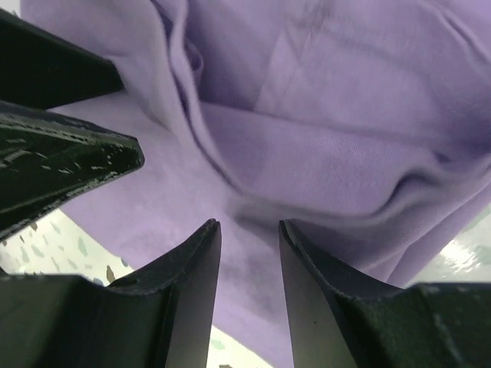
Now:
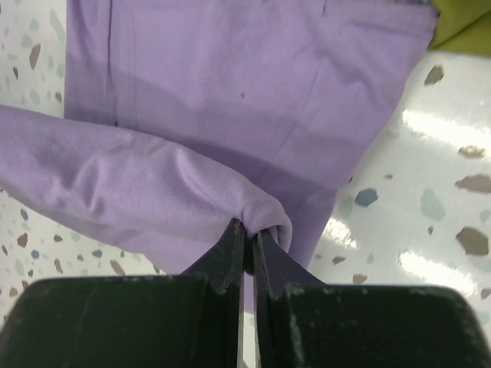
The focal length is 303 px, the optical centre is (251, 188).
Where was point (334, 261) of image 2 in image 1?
out of view
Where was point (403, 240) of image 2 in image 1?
out of view
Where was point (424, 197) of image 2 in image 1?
out of view
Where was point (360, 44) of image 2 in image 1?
out of view
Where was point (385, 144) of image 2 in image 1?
out of view
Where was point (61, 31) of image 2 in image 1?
out of view
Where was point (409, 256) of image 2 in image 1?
out of view
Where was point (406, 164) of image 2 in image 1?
out of view
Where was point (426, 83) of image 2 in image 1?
out of view
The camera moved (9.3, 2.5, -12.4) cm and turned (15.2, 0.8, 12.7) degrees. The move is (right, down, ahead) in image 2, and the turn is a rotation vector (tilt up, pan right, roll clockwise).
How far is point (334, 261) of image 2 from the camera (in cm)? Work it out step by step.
Same point in image 1: out of view, so can't triangulate
Depth ≈ 23.0 cm
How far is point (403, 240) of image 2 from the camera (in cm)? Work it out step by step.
Same point in image 1: out of view, so can't triangulate
Depth ≈ 20.9 cm
